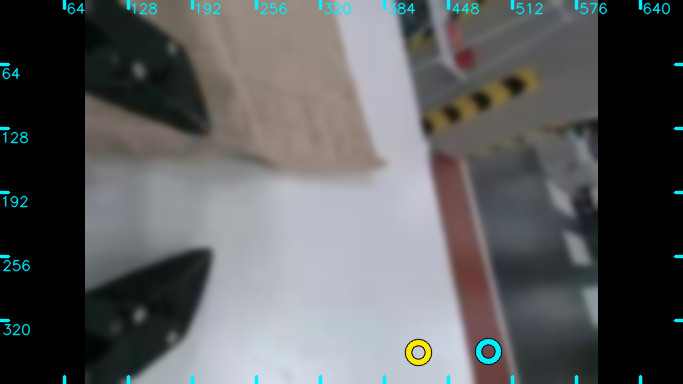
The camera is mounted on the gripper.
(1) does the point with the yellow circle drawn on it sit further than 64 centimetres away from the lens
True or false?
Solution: false
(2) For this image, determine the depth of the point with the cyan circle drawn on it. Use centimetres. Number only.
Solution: 226.7
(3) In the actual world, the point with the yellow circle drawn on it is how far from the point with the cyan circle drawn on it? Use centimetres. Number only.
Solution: 231.5
